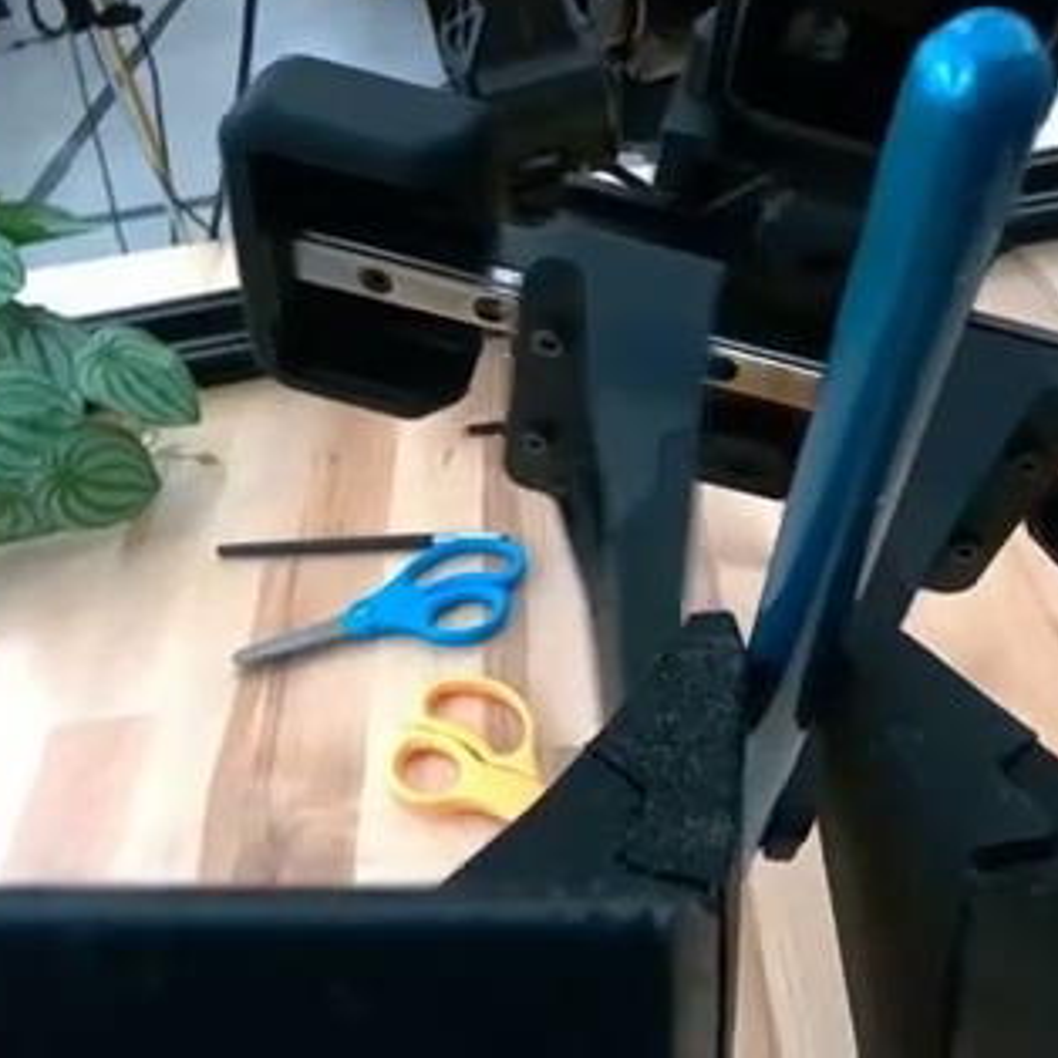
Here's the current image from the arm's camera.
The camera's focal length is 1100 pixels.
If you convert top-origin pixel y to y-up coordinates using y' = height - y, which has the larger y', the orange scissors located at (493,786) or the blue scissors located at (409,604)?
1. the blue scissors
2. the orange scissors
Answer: 1
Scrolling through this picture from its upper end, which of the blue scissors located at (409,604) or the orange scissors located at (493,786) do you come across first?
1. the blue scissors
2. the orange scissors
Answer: 1
